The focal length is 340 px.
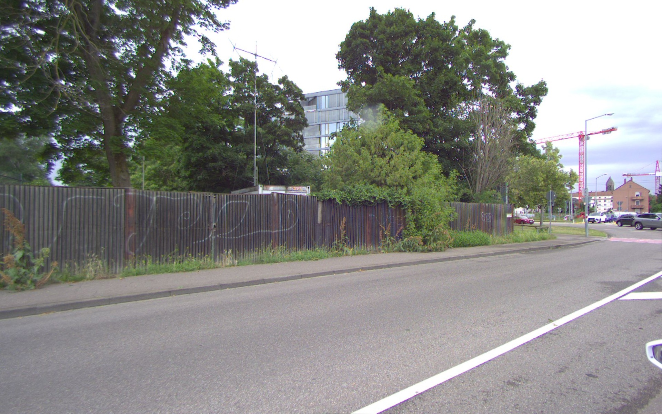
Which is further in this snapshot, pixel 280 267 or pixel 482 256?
pixel 482 256

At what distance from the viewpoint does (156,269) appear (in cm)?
845

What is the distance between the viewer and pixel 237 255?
10.0 meters

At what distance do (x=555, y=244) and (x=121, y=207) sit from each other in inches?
728

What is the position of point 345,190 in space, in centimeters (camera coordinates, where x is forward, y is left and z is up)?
(1243, -46, 65)

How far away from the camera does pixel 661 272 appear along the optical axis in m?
8.63

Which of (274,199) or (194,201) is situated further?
(274,199)

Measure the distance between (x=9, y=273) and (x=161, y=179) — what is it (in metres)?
39.5

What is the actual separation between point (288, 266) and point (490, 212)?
1376 cm

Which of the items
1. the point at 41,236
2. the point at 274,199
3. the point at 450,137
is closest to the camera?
the point at 41,236

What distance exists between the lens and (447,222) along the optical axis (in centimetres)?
1639

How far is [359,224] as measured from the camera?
1295 cm

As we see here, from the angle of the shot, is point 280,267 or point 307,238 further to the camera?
point 307,238

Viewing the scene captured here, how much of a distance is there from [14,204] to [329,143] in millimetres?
12253

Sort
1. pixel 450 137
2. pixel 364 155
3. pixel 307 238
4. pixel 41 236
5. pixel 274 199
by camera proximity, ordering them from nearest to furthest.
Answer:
pixel 41 236, pixel 274 199, pixel 307 238, pixel 364 155, pixel 450 137

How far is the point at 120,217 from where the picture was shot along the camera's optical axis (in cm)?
835

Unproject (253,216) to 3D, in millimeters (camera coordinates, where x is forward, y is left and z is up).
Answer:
(10372, 2427, -198)

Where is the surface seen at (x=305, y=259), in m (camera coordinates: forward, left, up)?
(10.24, 0.85, -1.46)

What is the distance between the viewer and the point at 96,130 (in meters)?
16.1

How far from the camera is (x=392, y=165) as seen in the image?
53.3ft

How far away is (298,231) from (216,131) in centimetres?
1983

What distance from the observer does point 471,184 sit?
2049 cm

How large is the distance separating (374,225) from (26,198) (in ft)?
33.9
